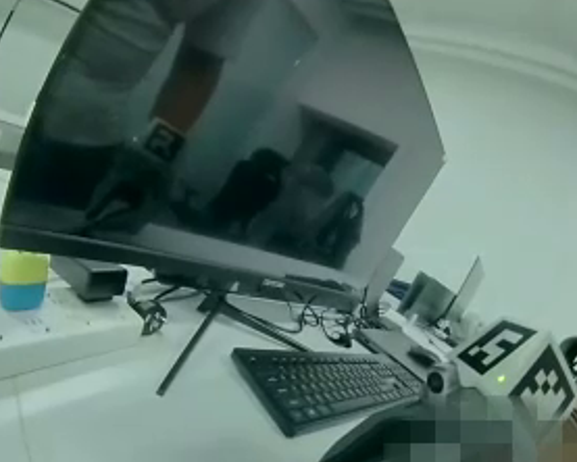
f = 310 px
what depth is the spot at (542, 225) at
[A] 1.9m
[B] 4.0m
[A]
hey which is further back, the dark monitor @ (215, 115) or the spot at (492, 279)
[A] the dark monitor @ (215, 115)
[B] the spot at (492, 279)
[B]
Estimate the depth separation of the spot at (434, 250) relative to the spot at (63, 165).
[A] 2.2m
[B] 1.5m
[A]
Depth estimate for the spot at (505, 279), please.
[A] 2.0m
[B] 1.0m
[A]
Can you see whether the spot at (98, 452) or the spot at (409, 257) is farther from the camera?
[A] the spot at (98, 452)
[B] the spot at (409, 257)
[B]
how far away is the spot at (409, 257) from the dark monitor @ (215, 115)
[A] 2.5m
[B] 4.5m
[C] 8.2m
[A]
